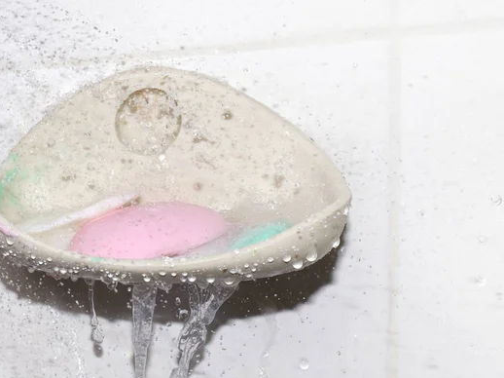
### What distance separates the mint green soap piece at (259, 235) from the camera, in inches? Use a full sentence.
The camera is separated from the mint green soap piece at (259, 235) by 21.7 in.

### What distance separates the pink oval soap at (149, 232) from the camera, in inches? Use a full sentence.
The camera is separated from the pink oval soap at (149, 232) by 21.9 in.

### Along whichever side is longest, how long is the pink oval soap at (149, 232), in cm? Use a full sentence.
The estimate for the length of the pink oval soap at (149, 232) is 7.3 cm.

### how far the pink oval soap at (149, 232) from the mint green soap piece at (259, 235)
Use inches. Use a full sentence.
As the crow flies, the pink oval soap at (149, 232) to the mint green soap piece at (259, 235) is 2.0 in.

